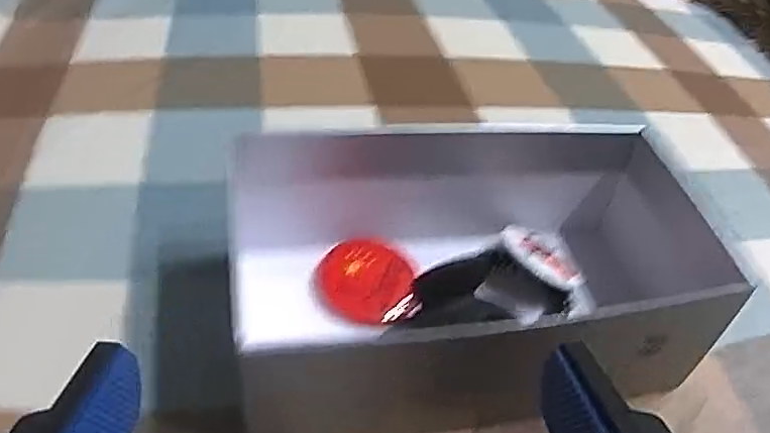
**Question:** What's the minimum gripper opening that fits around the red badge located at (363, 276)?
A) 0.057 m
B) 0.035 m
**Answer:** B

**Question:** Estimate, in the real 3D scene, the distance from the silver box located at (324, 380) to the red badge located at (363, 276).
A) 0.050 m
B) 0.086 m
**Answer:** B

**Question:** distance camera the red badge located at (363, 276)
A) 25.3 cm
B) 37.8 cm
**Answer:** A

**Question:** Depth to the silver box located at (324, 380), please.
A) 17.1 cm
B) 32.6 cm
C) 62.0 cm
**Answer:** A

